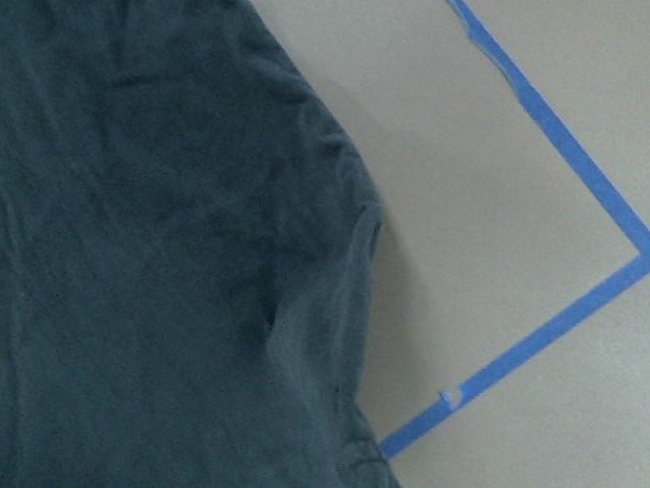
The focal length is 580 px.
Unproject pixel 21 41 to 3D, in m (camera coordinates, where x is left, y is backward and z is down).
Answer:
(0.168, -0.315, -0.112)

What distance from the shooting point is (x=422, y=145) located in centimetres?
29.7

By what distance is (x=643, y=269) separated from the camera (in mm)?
289

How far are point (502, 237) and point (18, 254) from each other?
0.266 meters

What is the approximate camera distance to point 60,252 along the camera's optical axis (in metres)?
0.322

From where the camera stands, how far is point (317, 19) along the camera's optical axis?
0.977 feet

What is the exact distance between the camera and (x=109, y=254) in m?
0.319

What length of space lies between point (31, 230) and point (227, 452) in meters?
0.164

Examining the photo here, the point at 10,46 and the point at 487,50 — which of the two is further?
the point at 10,46

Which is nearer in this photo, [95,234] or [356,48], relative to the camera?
[356,48]

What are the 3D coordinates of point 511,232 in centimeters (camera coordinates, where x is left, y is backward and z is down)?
(-9.5, -29.6, -0.6)

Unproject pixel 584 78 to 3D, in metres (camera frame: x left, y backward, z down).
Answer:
(-0.128, -0.284, -0.082)

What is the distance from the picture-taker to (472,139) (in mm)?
294

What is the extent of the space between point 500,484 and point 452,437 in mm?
34

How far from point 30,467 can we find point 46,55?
23.3cm

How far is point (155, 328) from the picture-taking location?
318mm

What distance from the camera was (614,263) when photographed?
0.291 metres

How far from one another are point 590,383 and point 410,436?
0.314 feet

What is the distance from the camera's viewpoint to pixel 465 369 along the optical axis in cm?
30.6

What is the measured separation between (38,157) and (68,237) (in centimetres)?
4.8

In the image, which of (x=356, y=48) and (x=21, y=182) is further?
(x=21, y=182)
